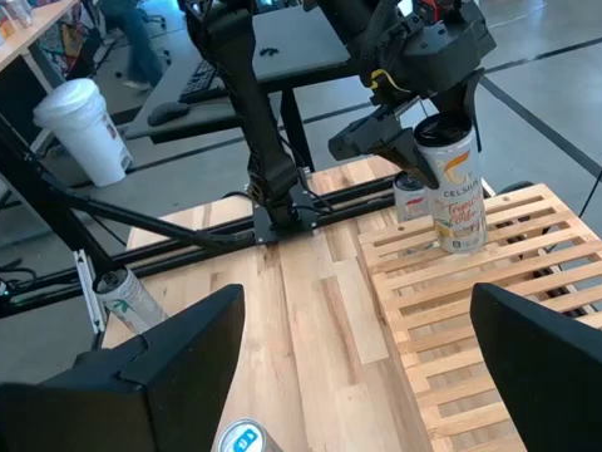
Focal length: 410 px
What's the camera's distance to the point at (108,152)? 2.787 metres
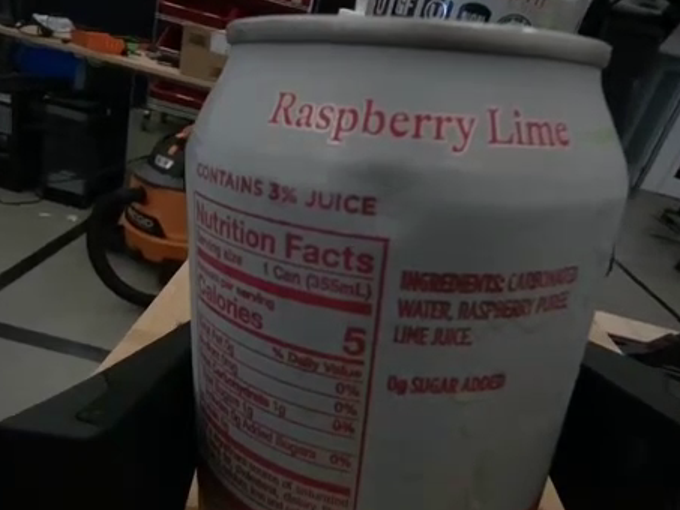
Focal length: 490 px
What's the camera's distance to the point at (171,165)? 1.987 metres
